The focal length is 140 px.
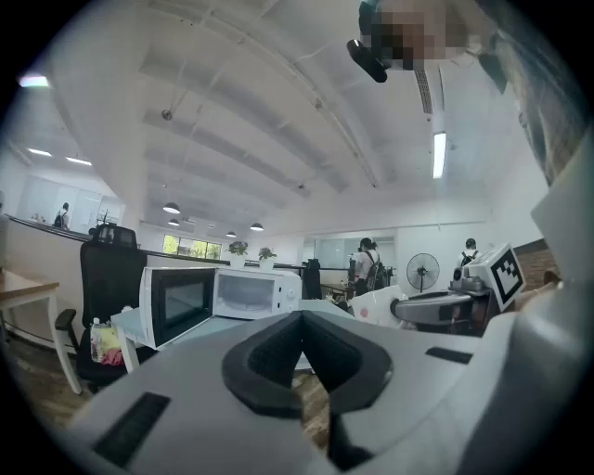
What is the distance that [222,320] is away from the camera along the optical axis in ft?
1.787

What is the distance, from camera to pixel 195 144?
267.0cm

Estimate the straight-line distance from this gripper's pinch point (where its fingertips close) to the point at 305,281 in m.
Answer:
1.871

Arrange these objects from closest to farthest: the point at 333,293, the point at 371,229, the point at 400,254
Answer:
the point at 333,293 < the point at 400,254 < the point at 371,229

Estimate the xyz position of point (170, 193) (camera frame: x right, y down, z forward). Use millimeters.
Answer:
(-4746, -1662, 3986)

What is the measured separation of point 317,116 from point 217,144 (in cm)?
251.3

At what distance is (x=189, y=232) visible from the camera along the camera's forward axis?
5196mm

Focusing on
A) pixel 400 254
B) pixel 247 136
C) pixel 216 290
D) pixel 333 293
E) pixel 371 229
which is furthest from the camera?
pixel 371 229

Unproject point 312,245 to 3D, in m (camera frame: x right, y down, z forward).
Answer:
(0.499, 0.261, 4.941)

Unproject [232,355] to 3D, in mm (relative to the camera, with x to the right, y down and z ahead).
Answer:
(-28, 50, 46)

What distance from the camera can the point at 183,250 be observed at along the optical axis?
488.1 centimetres

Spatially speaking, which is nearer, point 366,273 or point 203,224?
point 366,273

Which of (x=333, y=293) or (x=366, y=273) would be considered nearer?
(x=366, y=273)

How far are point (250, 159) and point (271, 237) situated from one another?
295.6 centimetres

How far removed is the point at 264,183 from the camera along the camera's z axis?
14.305 feet

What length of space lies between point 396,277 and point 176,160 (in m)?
6.763

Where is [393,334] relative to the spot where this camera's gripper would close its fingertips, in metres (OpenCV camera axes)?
(0.041, -0.004, -0.055)

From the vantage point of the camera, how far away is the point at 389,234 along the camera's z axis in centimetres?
340.8

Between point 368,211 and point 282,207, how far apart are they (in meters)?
3.180

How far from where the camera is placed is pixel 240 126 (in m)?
2.380

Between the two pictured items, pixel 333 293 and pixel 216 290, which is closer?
pixel 216 290

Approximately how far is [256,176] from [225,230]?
3.199 m

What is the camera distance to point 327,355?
6.6 centimetres

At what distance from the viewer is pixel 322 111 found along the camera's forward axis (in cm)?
171.9

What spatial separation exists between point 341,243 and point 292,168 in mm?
2664

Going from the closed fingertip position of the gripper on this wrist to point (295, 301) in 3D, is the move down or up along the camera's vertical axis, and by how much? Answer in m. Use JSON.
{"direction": "down", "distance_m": 0.254}

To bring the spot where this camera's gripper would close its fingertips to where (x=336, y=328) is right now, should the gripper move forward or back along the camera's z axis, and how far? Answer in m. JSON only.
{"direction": "back", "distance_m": 0.038}
